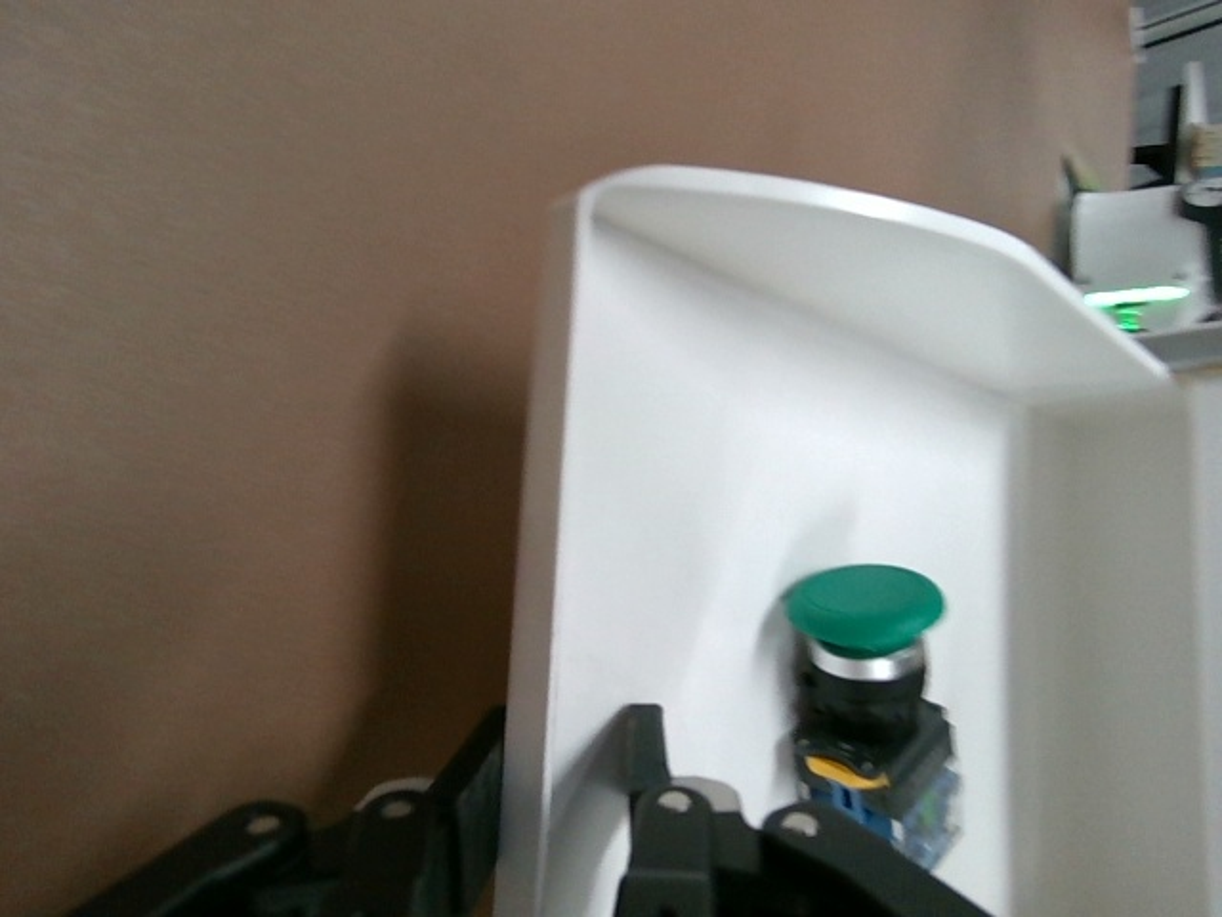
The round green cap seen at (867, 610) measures 4cm across.
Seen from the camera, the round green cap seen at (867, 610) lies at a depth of 19cm.
